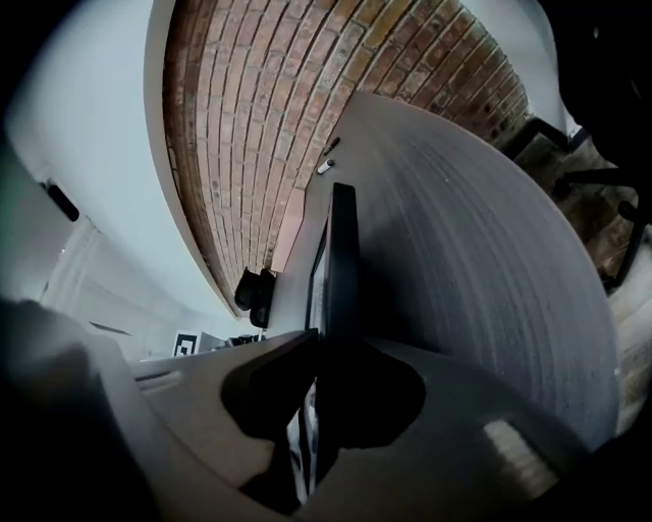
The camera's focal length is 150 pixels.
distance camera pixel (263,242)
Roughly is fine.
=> about 990 mm
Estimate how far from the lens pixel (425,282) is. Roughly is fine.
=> about 71 mm
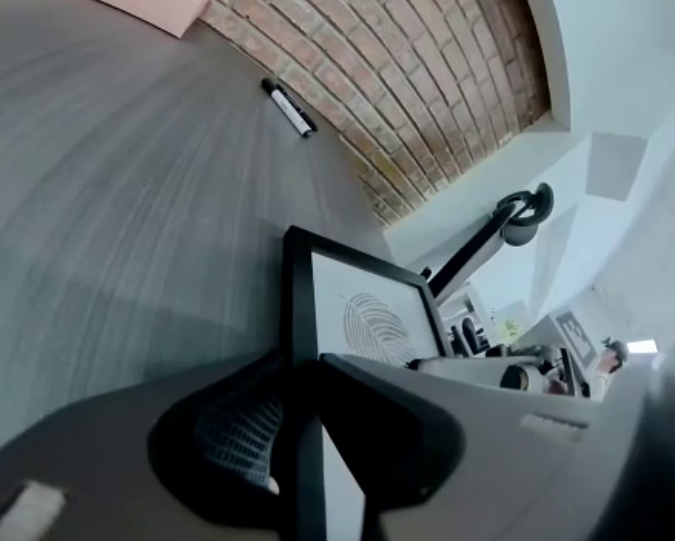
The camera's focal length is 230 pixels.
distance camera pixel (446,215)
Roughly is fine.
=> about 826 mm
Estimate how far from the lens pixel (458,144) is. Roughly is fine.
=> about 697 mm
